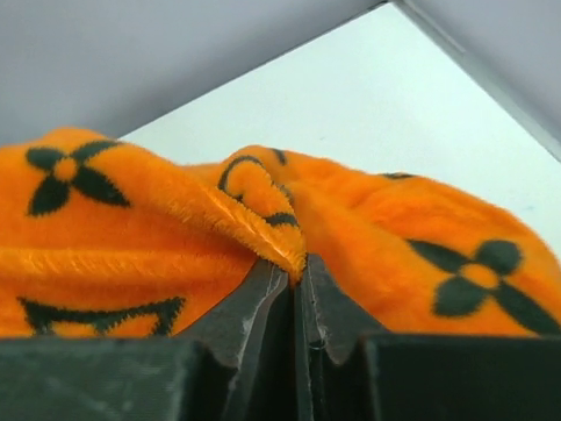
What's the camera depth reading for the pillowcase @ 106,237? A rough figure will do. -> 17 cm.
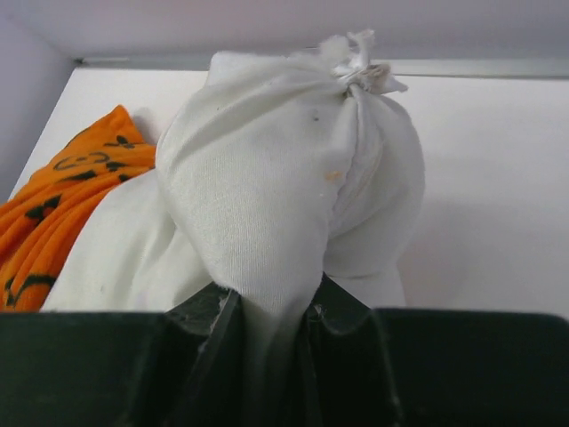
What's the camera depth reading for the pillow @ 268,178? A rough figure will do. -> 11 cm.
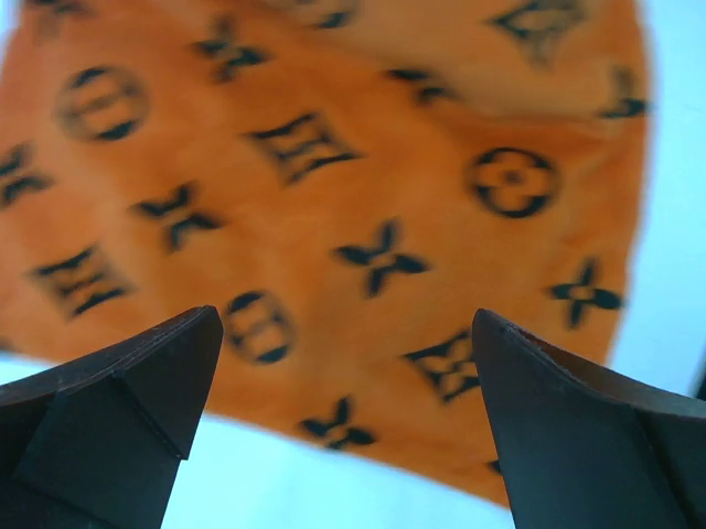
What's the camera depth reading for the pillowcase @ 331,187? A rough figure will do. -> 30 cm.
